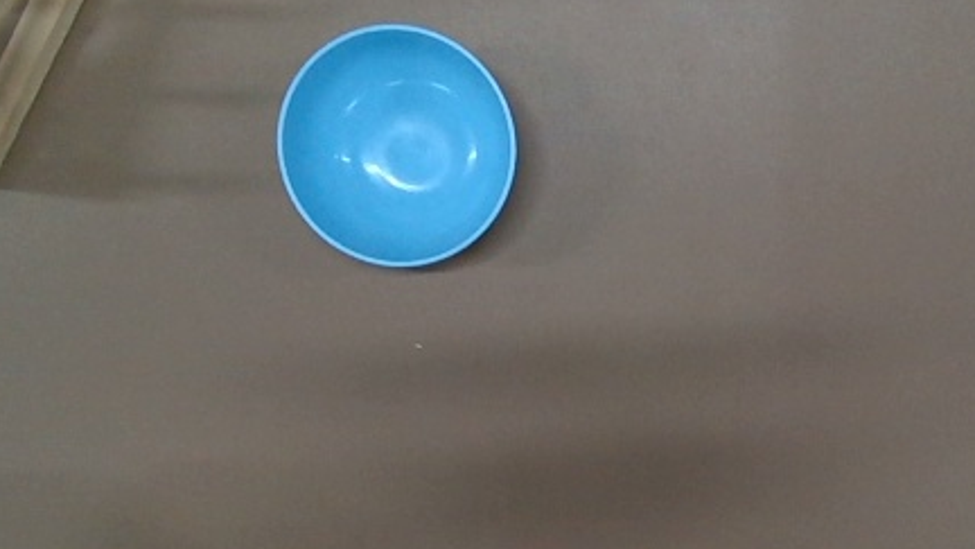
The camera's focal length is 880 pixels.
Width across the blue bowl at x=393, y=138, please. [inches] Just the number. 5.4
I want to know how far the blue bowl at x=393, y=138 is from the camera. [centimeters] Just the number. 53.6
